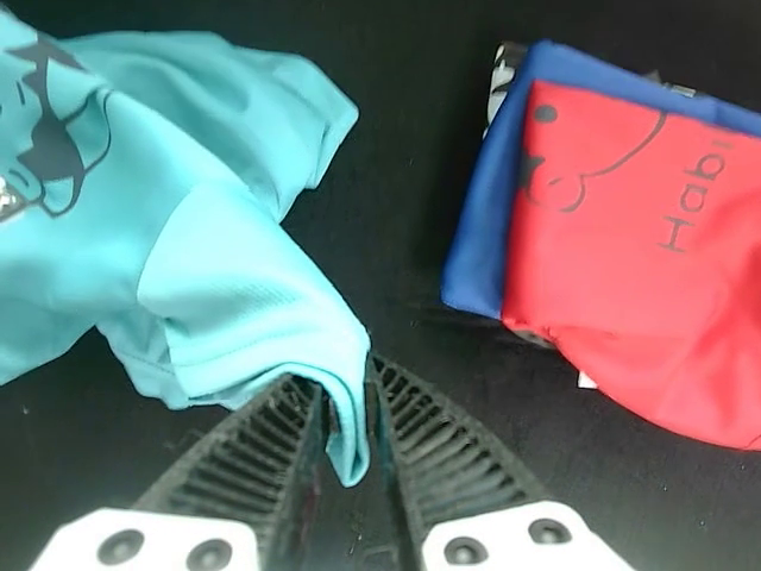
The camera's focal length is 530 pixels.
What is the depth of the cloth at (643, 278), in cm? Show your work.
True span: about 13.8 cm
Edges: (626, 405), (666, 112)
Span in the image = sqrt((666 - 626)^2 + (405 - 112)^2) = 296 px
Distance from the camera = focal length * true span / span in the image = 530 * 13.8 / 296 = 24.7 cm
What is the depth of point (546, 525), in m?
0.078
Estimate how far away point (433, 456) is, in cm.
9.5
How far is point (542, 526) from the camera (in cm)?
7.8
